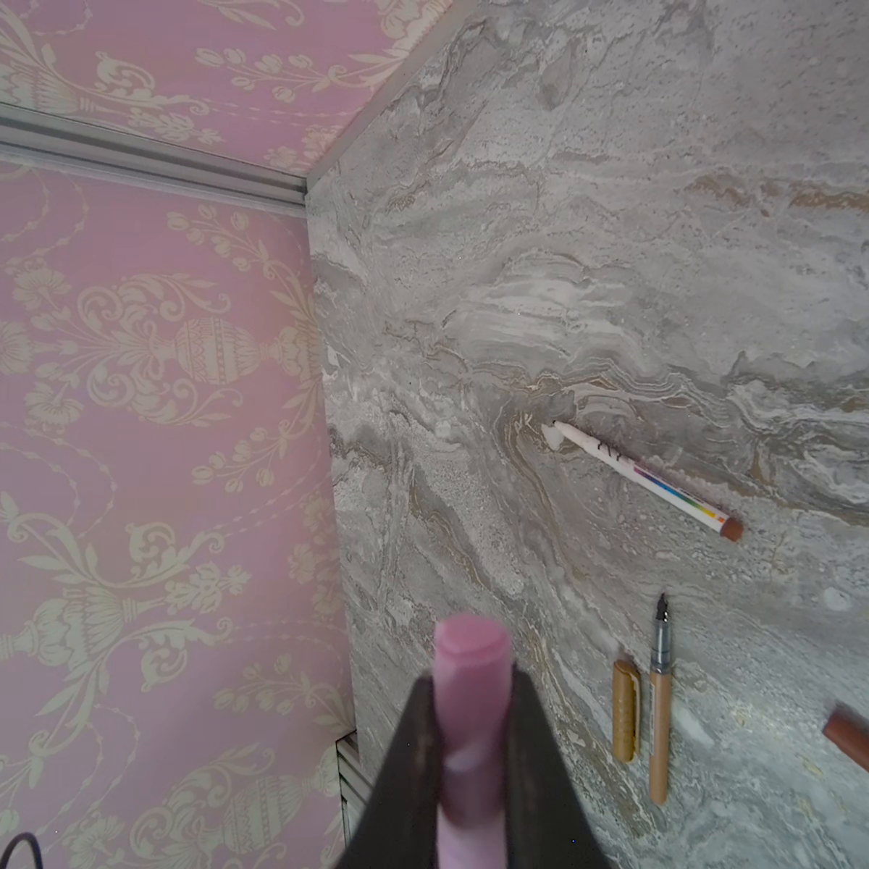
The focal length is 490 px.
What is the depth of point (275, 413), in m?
0.667
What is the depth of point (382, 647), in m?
0.564
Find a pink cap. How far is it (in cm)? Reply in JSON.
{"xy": [471, 638], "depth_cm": 7.8}
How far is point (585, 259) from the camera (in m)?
0.318
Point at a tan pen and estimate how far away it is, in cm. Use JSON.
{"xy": [659, 762], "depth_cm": 29.3}
